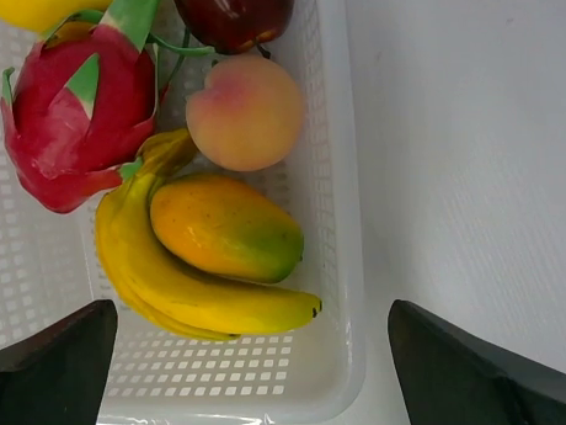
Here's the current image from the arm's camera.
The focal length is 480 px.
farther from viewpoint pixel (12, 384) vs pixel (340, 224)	pixel (340, 224)
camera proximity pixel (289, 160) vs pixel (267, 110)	pixel (267, 110)
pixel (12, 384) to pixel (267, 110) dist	236 mm
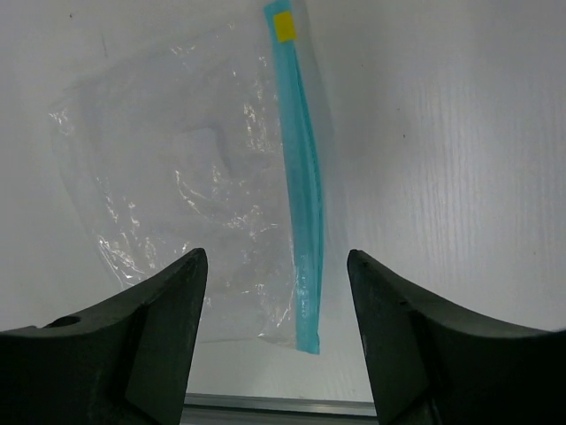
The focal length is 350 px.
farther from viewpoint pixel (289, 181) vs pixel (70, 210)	pixel (70, 210)
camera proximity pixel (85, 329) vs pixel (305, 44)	pixel (85, 329)
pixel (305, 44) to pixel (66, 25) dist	176 mm
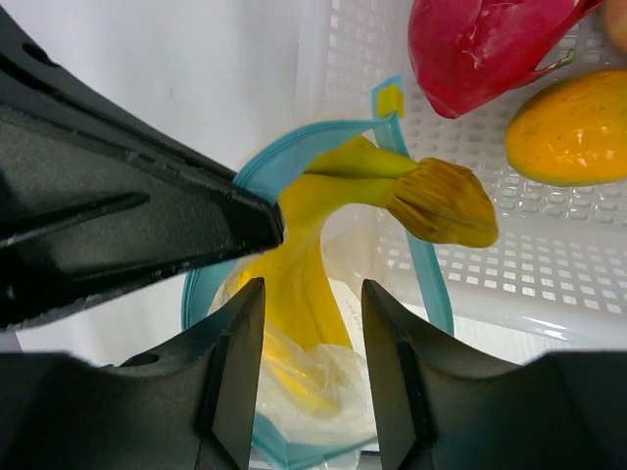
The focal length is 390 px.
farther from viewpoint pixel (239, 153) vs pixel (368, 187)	pixel (239, 153)
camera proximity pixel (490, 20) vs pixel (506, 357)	pixel (490, 20)
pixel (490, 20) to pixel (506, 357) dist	256 mm
